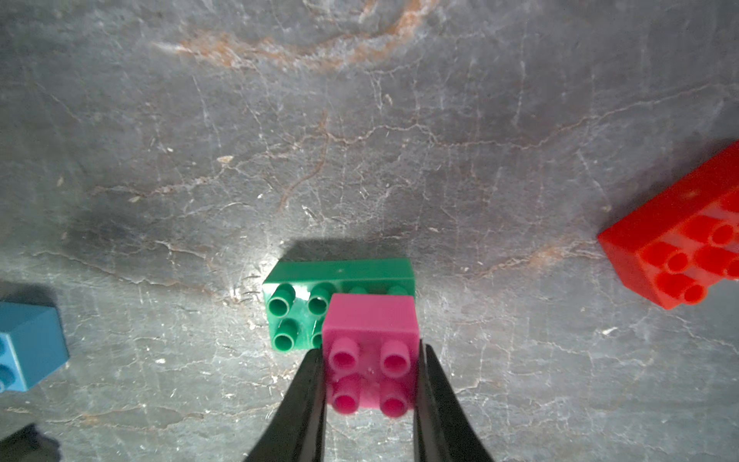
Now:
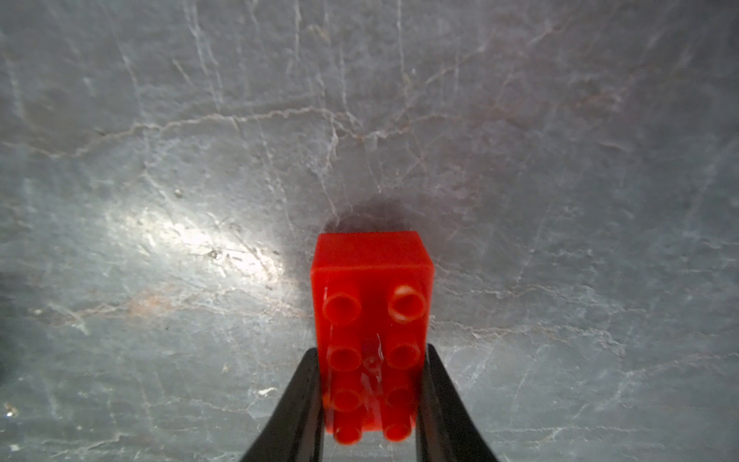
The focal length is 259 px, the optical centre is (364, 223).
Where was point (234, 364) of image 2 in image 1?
[591, 305]
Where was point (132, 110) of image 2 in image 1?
[585, 108]
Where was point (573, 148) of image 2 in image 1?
out of view
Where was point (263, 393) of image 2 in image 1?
[606, 333]
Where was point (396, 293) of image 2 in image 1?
moved
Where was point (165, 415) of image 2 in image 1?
[520, 359]
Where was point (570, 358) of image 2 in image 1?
out of view
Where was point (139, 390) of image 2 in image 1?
[510, 335]
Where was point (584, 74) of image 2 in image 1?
out of view
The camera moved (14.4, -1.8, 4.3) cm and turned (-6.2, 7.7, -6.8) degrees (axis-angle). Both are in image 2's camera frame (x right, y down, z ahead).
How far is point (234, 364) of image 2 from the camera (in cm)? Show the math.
In image 1: (591, 305)
Lens distortion: small, but non-square pixels can throw off triangulation
Estimated depth ≈ 10.4 cm
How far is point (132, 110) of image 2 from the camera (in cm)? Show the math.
In image 1: (585, 108)
Lens distortion: small
Without the rotation = (585, 108) rotated by (6.2, -7.7, 6.8) degrees = (552, 111)
Shift in x = 552 - 132 = 420 px
Pixels from centre = 552 - 364 = 188 px
Depth = (focal length · move right - pixels from centre · move ahead) / shift = (259 · 14.4 - 188 · 4.3) / 420 = (3729.6 - 808.4) / 420 = 2921.2 / 420 = 7.0 cm
